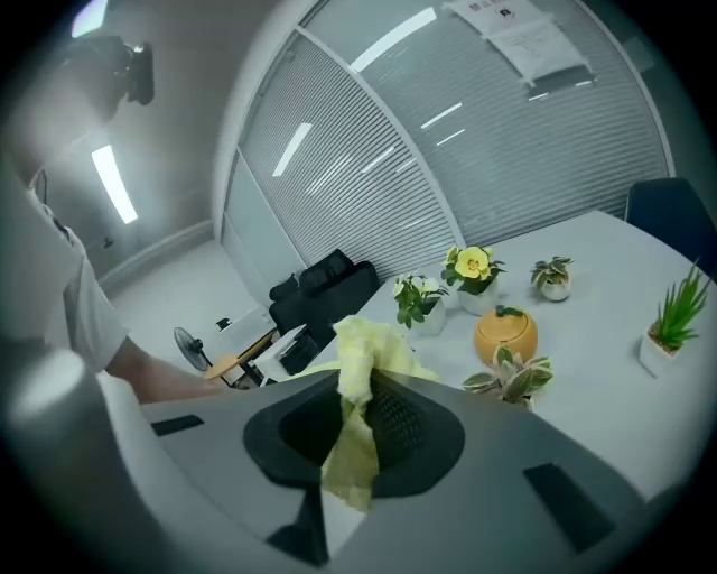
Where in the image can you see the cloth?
[356, 360]

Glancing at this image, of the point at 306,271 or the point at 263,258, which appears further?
the point at 263,258

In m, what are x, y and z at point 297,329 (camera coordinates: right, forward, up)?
(-0.428, 1.173, -0.310)

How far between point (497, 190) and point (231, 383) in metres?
4.04

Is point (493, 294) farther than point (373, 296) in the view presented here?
No

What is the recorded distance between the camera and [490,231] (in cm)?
56.4

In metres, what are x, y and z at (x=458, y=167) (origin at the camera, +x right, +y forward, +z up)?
(0.399, 0.516, 0.463)

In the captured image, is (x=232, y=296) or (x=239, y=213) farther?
(x=232, y=296)

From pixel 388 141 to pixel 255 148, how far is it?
3.872 ft

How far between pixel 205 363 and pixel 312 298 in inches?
102.69

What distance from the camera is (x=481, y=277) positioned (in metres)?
0.25

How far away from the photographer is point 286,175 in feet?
3.33

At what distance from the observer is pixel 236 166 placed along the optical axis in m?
1.31

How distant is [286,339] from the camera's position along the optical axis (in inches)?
42.63

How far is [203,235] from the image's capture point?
8.496 ft

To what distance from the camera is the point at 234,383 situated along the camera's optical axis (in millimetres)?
2469

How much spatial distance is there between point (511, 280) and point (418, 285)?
0.873 feet

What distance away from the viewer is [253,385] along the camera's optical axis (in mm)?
2267
